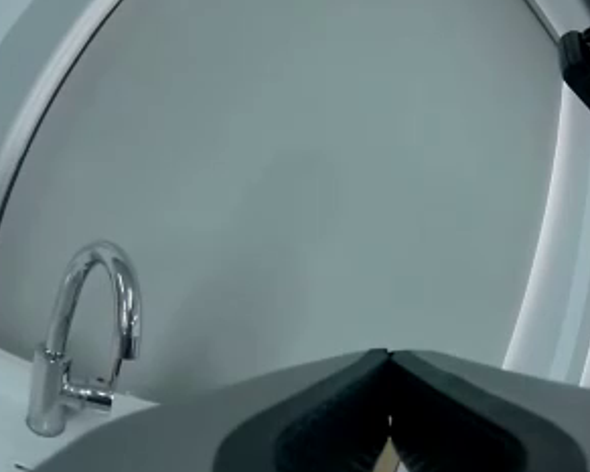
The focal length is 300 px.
Roughly how far is pixel [136, 391] from pixel [503, 240] in the actual scene? (Unit: cm)
Answer:
116.2
In this photo, does pixel [136, 391] lie less than 30 cm from the point the shot was taken from?
Answer:
No.
Pixel [554, 88] is how far from the camera? (Unit: cm)
Answer:
102.2
Out of pixel [183, 238] and pixel [503, 240], which is closer in?
Answer:
pixel [183, 238]
Length of the straight line joining pixel [554, 88] and pixel [489, 13]? (Unit: cm)
Answer:
57.3
Next, the distance between pixel [169, 187] and pixel [183, 238]. (Unit: cm)
Answer:
9.9
Quick one: depth of pixel [489, 13]? (Unit: cm)
Answer:
83.6
